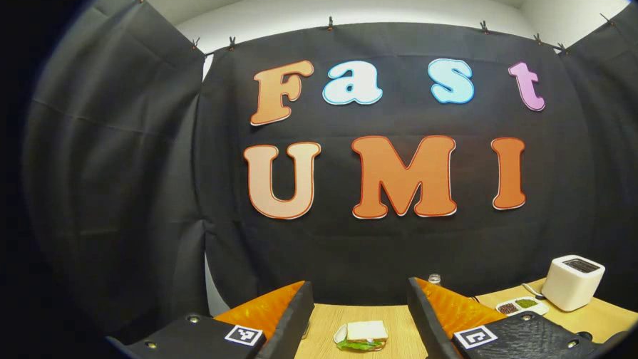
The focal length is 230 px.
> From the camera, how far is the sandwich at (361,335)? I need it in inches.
The sandwich at (361,335) appears at a camera distance of 17.0 inches.
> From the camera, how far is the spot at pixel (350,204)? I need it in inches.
The spot at pixel (350,204) appears at a camera distance of 29.7 inches.
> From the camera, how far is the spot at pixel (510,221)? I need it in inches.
The spot at pixel (510,221) appears at a camera distance of 21.9 inches.
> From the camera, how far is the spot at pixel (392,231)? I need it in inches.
The spot at pixel (392,231) appears at a camera distance of 27.6 inches.
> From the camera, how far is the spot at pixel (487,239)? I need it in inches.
The spot at pixel (487,239) appears at a camera distance of 22.9 inches.
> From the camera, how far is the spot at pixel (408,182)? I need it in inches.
The spot at pixel (408,182) appears at a camera distance of 27.1 inches.
